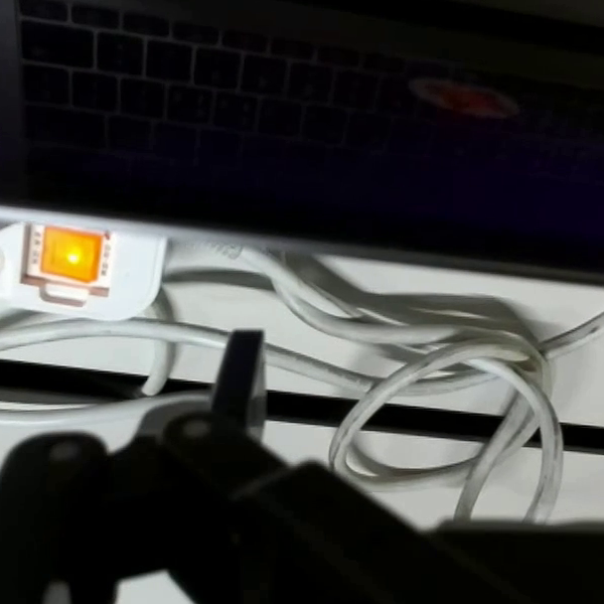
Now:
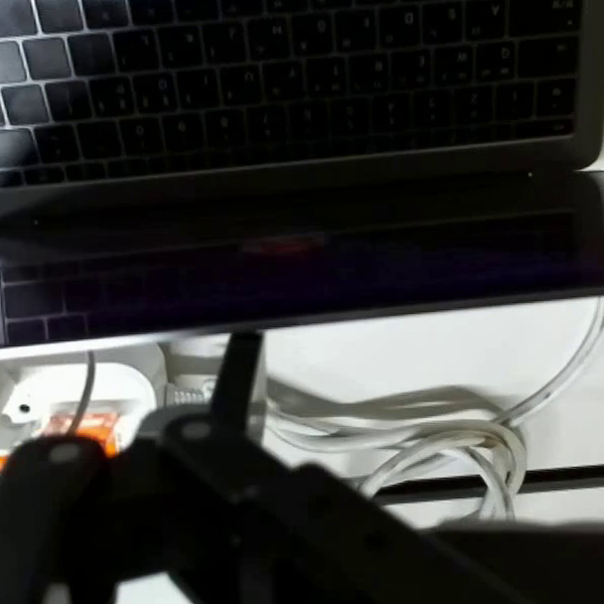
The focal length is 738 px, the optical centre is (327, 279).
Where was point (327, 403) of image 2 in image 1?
[352, 288]
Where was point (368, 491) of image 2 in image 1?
[376, 404]
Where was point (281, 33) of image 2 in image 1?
out of view
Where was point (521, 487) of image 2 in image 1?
[526, 440]
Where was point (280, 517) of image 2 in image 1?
on the gripper
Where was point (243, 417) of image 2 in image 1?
on the gripper
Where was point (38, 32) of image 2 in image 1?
out of view
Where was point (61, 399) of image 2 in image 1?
hidden
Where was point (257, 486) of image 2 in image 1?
on the gripper
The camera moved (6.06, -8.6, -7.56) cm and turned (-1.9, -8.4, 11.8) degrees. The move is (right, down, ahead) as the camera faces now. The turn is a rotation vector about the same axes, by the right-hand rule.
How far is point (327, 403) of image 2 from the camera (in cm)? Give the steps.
Same point in image 1: (352, 288)
Lens distortion: small
With the camera's turn undone = (352, 288) rotated by (1.9, 8.4, -11.8) degrees = (460, 247)
Shift in y = 247 - 403 = -156 px
Pixels from centre = 247 - 279 = -32 px
Depth = (focal length · move down - pixels from centre · move ahead) / shift = (738 · (-8.6) - (-32) · (-7.56)) / (-156) = (-6346.8 - 241.92) / (-156) = -6588.72 / (-156) = 42.2 cm
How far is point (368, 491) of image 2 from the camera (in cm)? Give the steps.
Same point in image 1: (376, 404)
Lens distortion: small
With the camera's turn undone = (376, 404) rotated by (1.9, 8.4, -11.8) degrees = (508, 358)
Shift in x = 508 - 368 = 140 px
Pixels from centre = 508 - 327 = 181 px
Depth = (focal length · move right - pixels from centre · move ahead) / shift = (738 · 6.06 - 181 · (-7.56)) / 140 = (4472.28 - (-1368.36)) / 140 = 5840.64 / 140 = 41.7 cm
